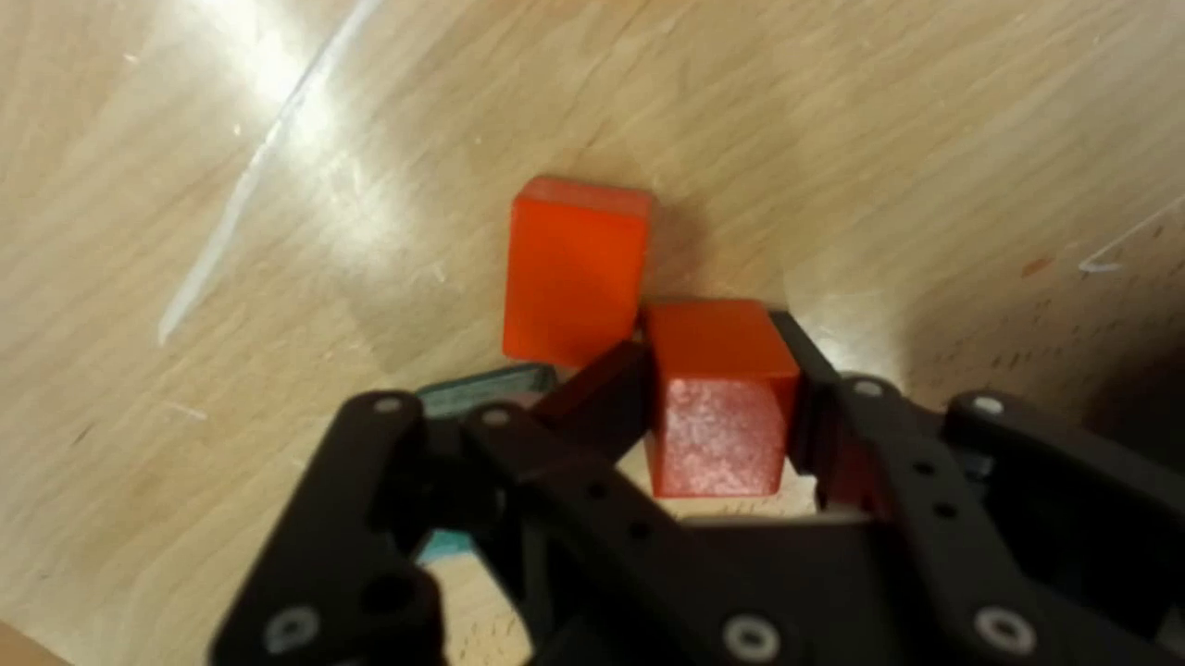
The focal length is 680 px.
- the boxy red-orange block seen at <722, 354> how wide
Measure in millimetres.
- around 28 mm
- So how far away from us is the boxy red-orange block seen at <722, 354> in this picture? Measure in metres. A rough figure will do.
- around 0.14 m
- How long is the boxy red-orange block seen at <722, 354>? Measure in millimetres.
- around 46 mm
